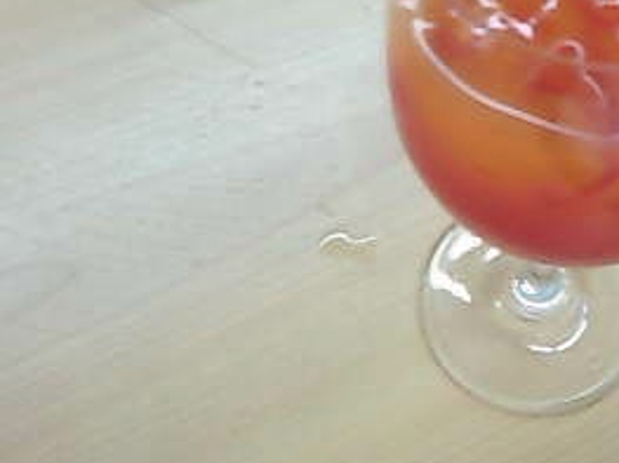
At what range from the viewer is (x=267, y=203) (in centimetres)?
36.3

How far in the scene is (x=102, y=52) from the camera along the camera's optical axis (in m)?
0.394

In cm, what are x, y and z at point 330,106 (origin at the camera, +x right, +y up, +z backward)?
(0.7, 4.4, -37.5)

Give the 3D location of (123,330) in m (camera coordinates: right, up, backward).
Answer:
(-0.058, -0.031, -0.353)

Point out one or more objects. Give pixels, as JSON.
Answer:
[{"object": "goblet", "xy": [591, 31]}]

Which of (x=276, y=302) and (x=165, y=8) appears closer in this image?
(x=276, y=302)

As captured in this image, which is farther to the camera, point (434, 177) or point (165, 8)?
point (165, 8)

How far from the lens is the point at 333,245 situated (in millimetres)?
355

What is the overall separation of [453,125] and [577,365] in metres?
0.173

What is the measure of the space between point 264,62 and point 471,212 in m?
0.200

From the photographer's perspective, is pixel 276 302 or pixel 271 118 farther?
pixel 271 118

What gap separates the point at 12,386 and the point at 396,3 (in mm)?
219

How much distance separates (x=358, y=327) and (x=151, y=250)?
0.241 ft

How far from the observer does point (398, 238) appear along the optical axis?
1.158 ft

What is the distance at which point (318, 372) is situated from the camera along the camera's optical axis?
33.9 cm

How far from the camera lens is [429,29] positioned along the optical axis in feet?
0.555

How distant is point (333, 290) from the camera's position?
34.9 centimetres

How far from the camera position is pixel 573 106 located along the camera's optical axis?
0.158 metres
